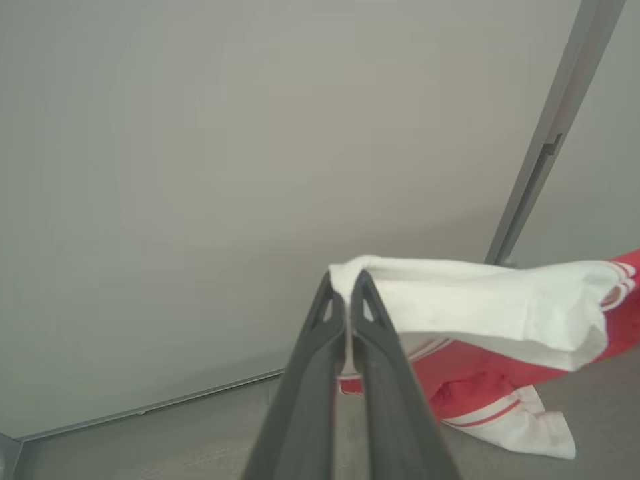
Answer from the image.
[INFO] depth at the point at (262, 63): 24.5 cm.
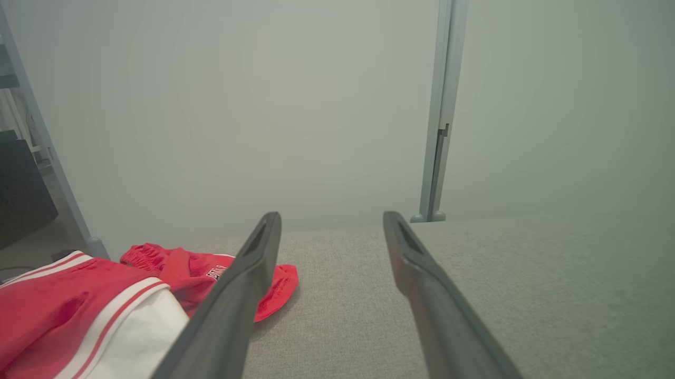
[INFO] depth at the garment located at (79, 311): 17.4 cm.
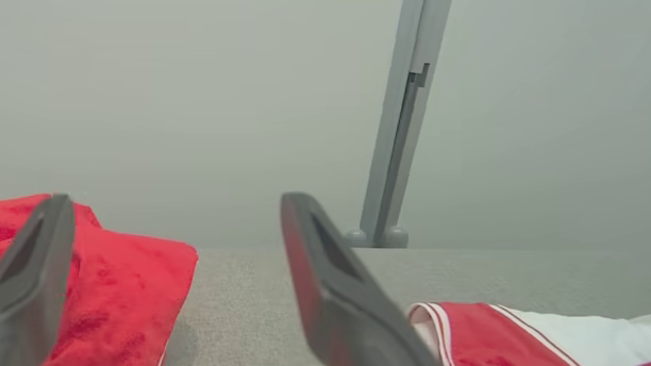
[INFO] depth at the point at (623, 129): 93.1 cm.
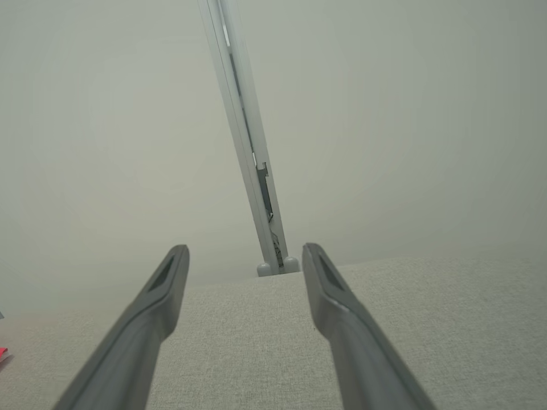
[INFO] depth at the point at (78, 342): 35.4 cm.
